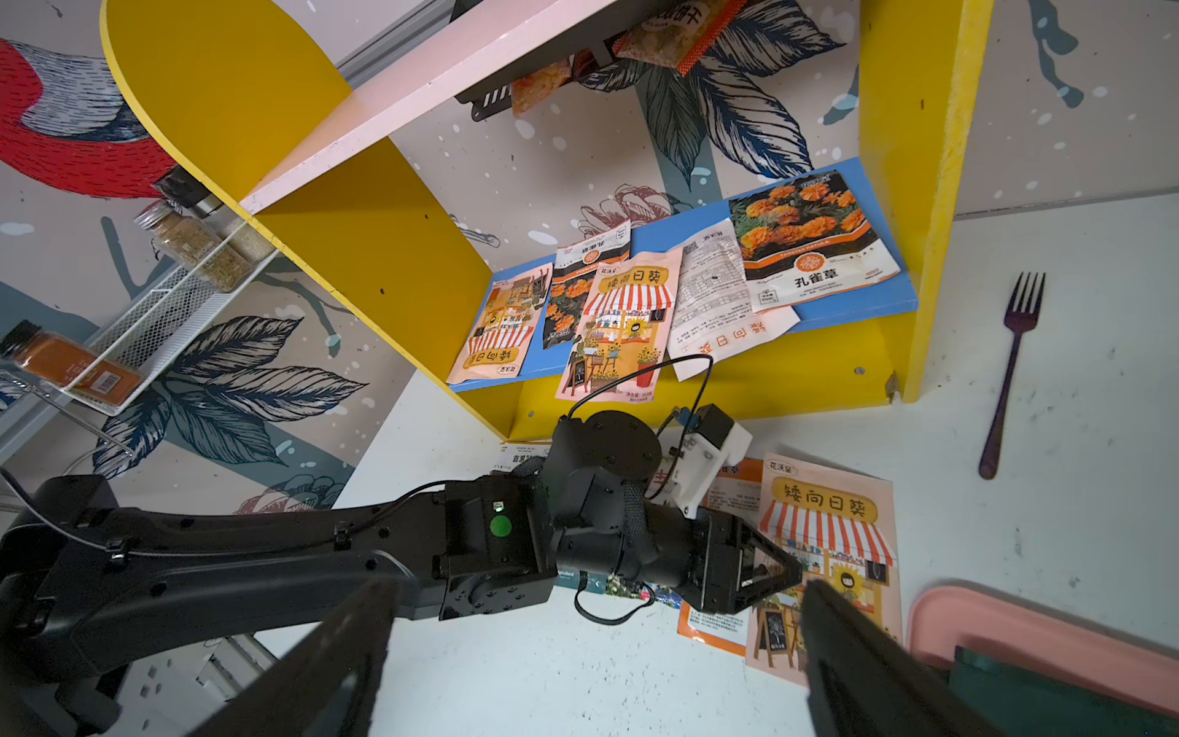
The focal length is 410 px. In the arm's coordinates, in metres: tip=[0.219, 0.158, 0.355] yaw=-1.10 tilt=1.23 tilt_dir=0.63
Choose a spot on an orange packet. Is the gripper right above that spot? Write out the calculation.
Orange packet: pixel (714, 628)
Spot straight below the gripper: (767, 717)
Offset right in the picture ≈ -0.030 m
Offset up in the picture ≈ 0.060 m
Picture right, in the arm's axes = (cos(yaw), sin(yaw)) = (cos(-1.10), sin(-1.10)) = (0.454, -0.891)
Picture up, in the arm's axes = (-sin(yaw), cos(yaw)) = (0.891, 0.454)
Move = offset right · picture right + offset up · picture up = -0.030 · (0.454, -0.891) + 0.060 · (0.891, 0.454) = (0.040, 0.054) m
Target = tip + move = (0.219, 0.158) + (0.040, 0.054) = (0.259, 0.212) m
Distance to move = √(0.040² + 0.054²) = 0.067 m
Lined up (within 0.02 m)? 0.067 ≥ 0.02, so no
